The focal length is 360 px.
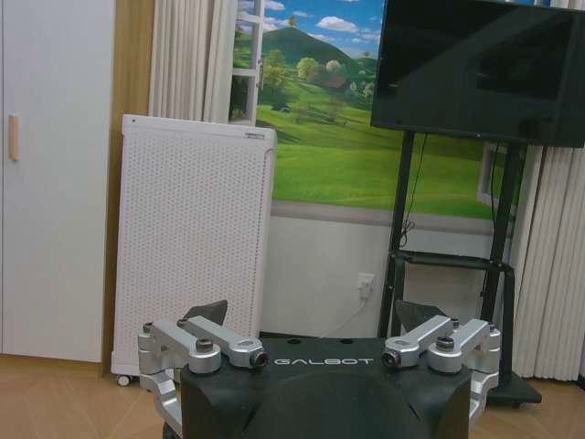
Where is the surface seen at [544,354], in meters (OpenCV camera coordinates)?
(1.259, 0.649, 1.789)

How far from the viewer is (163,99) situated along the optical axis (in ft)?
5.44

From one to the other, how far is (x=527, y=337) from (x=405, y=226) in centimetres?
81.1

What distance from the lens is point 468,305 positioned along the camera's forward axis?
1.92 m

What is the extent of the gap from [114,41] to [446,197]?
1.64 metres

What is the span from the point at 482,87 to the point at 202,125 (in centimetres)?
119.7

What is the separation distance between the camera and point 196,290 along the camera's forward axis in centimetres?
138.8

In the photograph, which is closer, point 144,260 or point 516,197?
point 144,260

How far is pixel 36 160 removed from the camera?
1359 mm

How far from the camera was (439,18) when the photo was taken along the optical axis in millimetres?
1499

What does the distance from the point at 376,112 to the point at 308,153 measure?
427mm

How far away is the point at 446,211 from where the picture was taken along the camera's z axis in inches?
73.35

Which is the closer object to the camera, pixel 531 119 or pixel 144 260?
pixel 144 260

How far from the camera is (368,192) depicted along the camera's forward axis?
1858 mm

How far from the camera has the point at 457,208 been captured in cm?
186.0

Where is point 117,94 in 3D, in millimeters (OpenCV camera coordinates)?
(-677, -502, 1377)

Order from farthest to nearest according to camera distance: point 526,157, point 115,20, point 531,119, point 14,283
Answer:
1. point 526,157
2. point 531,119
3. point 14,283
4. point 115,20

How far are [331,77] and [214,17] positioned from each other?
2.002 ft

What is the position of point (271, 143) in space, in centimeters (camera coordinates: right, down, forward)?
(-8.0, -29.3, 128.9)

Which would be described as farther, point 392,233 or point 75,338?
point 392,233

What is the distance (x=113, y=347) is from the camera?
4.671 ft

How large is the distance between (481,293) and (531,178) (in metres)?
0.60

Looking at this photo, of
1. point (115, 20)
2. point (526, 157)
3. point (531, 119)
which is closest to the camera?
point (115, 20)
